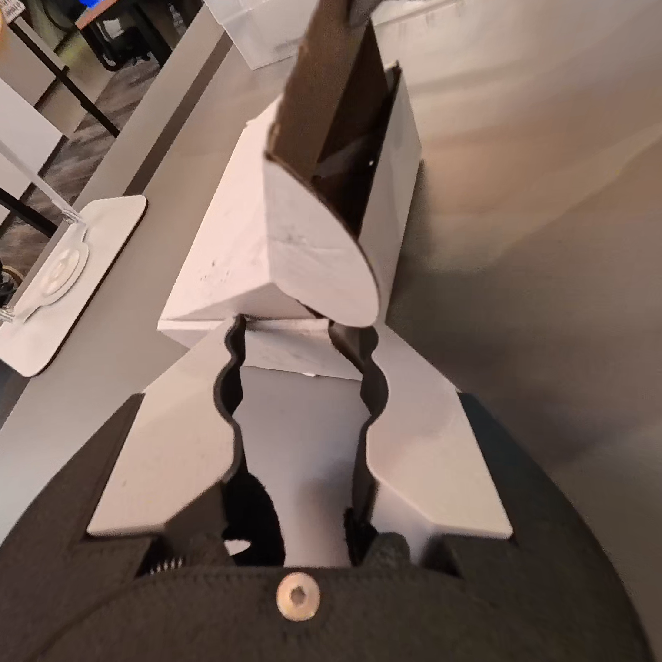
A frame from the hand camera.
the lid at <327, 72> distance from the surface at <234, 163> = 5.7 inches
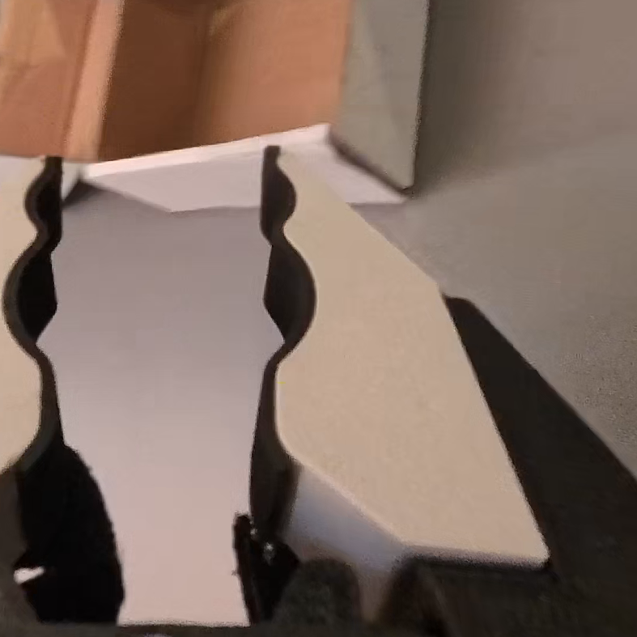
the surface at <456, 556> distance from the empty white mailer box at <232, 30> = 9.9 inches
